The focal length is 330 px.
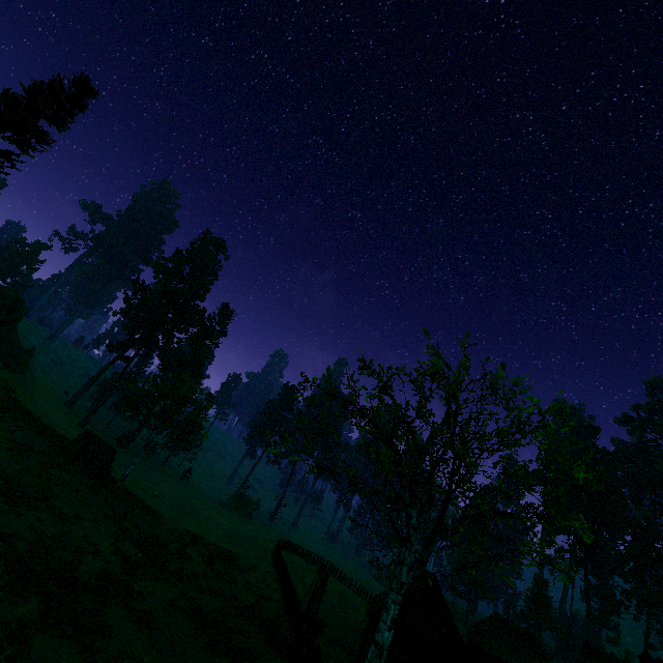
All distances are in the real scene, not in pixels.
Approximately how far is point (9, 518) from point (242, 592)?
1468cm

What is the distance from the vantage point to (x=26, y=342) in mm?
68562

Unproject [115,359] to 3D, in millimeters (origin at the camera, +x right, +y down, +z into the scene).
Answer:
(-39521, 5213, 60656)

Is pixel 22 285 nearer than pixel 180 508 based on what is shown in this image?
No

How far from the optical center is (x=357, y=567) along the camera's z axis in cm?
7744

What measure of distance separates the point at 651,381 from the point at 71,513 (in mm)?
104534

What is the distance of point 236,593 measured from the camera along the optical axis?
2177 centimetres

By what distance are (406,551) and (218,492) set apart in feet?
245

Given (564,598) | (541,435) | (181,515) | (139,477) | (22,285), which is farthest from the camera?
(22,285)

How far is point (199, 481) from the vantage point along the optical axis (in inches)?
3068

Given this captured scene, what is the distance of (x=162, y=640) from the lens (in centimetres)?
1305

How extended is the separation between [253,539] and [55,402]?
121 ft

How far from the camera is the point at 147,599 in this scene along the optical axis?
15305mm

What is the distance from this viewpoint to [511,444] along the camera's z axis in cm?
1412

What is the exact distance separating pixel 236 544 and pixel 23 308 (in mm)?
33433

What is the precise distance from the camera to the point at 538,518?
1405 centimetres

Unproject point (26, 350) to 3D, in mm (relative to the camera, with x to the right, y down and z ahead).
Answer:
(-49582, 3115, 53875)

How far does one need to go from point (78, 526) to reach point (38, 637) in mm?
9258

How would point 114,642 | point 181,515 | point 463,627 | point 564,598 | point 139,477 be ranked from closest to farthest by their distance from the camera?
point 114,642 → point 181,515 → point 139,477 → point 463,627 → point 564,598

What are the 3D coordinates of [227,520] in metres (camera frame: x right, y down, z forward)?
(-15.67, 28.46, 49.91)

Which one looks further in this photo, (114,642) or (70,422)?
(70,422)

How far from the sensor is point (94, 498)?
73.0ft

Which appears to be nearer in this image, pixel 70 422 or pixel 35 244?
pixel 70 422
